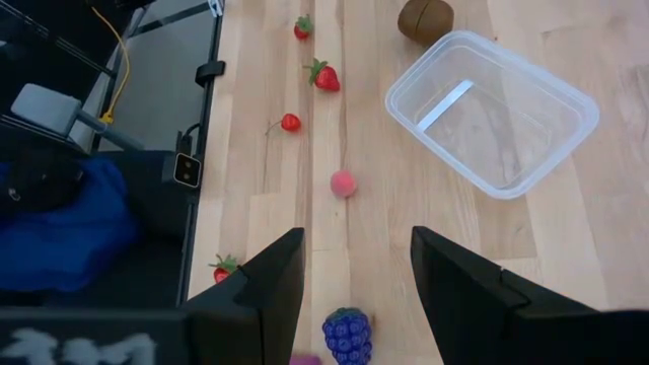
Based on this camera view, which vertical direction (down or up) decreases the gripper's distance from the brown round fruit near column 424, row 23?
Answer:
Up.
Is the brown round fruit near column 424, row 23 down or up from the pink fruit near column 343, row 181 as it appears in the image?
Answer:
Up.
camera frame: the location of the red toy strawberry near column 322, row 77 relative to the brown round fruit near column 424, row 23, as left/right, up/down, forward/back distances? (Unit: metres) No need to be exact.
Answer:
Left by 0.12 meters / down by 0.05 meters / forward by 0.05 meters.
